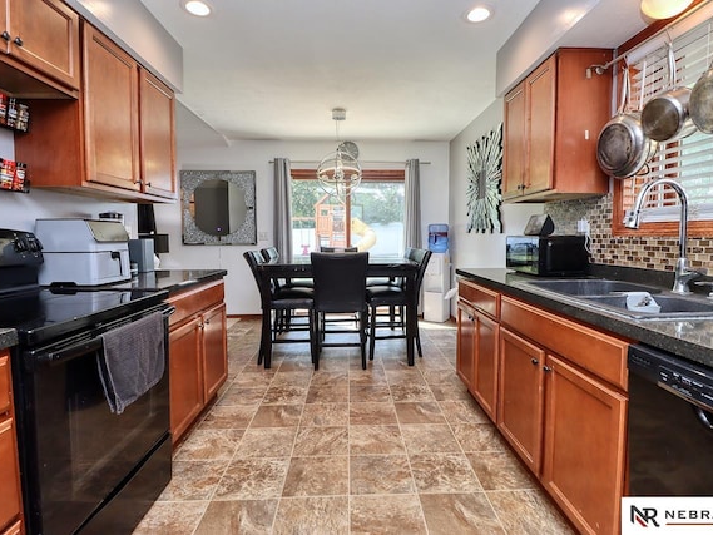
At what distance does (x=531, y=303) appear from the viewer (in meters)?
1.67

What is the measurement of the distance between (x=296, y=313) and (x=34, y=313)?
4220mm

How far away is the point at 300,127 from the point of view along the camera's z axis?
4.69 metres

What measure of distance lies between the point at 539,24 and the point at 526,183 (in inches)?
34.6

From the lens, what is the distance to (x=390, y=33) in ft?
8.39

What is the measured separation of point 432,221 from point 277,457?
4071 millimetres

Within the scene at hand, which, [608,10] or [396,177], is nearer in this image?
[608,10]

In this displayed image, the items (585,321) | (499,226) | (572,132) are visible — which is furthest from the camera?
(499,226)

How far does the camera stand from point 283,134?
5.05m

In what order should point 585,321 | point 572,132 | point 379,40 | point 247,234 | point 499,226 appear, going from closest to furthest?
point 585,321 → point 572,132 → point 379,40 → point 499,226 → point 247,234

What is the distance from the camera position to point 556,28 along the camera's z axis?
2.03m

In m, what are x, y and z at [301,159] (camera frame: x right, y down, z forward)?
(-0.74, -1.46, 5.37)

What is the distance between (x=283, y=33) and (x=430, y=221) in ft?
11.1

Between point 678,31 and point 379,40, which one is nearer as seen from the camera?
point 678,31

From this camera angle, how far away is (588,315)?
4.12 ft

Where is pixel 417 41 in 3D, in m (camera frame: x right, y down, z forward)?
(0.42, -1.52, 2.67)

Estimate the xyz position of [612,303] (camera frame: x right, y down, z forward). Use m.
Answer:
(1.07, 0.15, 1.64)

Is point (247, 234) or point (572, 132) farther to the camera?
point (247, 234)

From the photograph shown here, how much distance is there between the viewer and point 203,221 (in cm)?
537

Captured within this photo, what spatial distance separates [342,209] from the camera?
552 centimetres

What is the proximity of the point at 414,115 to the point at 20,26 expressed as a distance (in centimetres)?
344

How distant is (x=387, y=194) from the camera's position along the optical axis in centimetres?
552

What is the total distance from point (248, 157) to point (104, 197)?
3.18 metres
